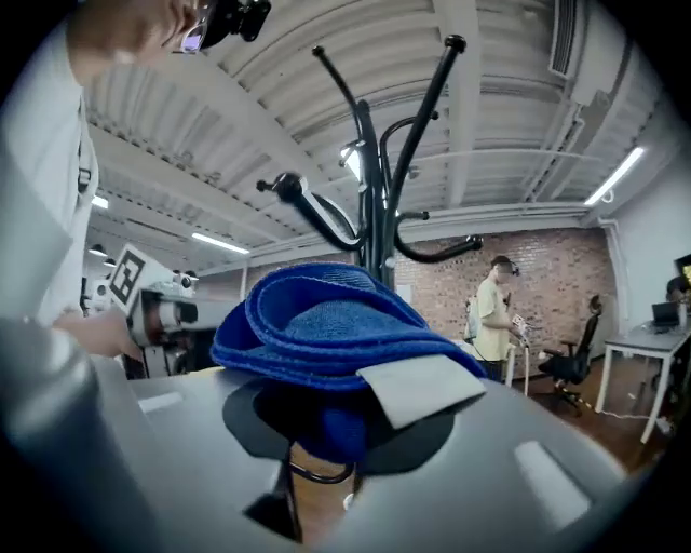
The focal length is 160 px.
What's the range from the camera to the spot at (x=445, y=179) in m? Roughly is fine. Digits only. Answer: 1.7
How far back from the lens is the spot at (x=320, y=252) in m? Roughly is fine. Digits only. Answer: 3.1
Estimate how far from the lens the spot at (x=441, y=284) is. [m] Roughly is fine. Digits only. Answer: 2.1
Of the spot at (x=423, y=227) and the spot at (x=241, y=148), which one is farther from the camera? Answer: spot at (x=423, y=227)
